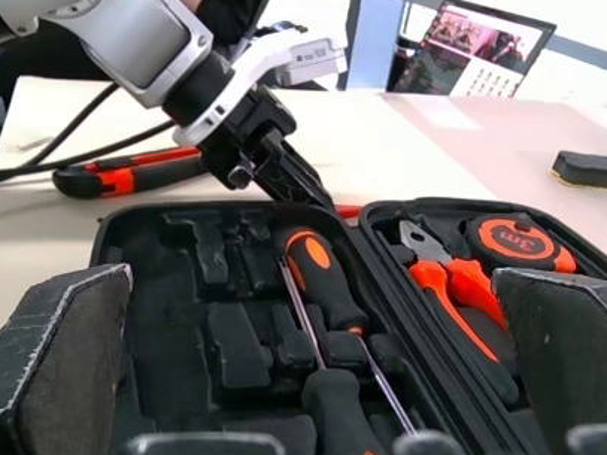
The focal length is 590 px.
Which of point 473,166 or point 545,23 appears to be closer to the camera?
point 473,166

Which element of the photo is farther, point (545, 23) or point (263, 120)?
point (545, 23)

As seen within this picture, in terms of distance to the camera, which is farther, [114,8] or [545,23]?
[545,23]

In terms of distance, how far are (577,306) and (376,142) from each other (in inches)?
19.84

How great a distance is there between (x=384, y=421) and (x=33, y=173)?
0.307m

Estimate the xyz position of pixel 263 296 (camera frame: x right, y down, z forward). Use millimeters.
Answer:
(-21, 36, 305)

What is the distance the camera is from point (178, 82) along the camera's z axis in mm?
328

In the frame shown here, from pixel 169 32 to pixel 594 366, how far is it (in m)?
0.289

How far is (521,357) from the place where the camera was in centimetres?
9.4

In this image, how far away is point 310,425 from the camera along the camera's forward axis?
21.6 centimetres

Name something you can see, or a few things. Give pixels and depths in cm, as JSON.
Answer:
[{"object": "utility knife", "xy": [126, 172], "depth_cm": 39.8}]

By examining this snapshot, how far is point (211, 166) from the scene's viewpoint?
0.364 m

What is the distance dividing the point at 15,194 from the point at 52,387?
1.174 ft

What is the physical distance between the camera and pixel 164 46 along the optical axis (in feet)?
1.038

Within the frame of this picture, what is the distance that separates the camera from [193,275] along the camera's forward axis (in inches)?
12.33

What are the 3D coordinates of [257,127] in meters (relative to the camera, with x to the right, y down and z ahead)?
(-0.027, -0.059, 0.350)

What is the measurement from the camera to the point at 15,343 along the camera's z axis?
0.064m

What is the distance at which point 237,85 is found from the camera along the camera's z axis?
33.5 cm
